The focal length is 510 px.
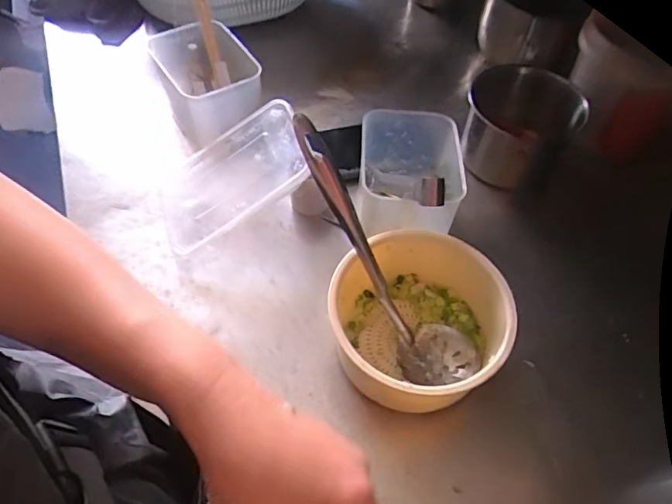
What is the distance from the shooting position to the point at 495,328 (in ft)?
1.466

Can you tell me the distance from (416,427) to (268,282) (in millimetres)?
188

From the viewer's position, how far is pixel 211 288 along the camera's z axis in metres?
0.478

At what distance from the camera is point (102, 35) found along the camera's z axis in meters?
0.682

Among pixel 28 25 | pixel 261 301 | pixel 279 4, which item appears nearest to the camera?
pixel 261 301

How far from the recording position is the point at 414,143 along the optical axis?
53.0 cm

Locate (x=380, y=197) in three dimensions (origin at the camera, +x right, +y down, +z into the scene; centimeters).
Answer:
(3.8, -4.7, 43.9)

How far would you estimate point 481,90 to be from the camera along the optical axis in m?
0.571

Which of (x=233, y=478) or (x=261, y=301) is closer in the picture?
(x=233, y=478)

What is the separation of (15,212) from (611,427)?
45.2 centimetres

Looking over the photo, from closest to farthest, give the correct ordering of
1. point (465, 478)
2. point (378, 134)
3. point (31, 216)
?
point (31, 216)
point (465, 478)
point (378, 134)

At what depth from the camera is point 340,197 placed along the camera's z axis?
412 mm

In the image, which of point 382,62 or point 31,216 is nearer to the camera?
point 31,216

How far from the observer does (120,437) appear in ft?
0.936

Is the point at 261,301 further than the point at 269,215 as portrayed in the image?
No

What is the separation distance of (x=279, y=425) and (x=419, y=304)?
259 millimetres

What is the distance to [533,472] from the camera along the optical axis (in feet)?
1.307

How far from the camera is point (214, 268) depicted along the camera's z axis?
1.627 ft

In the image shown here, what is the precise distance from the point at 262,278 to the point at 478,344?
0.207 m

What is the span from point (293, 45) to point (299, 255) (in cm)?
36.9

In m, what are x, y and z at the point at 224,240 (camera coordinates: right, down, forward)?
(-0.114, -0.012, 0.523)

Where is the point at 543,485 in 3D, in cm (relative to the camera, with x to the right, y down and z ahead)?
(16.0, 18.1, 39.4)

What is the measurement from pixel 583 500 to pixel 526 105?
0.404m
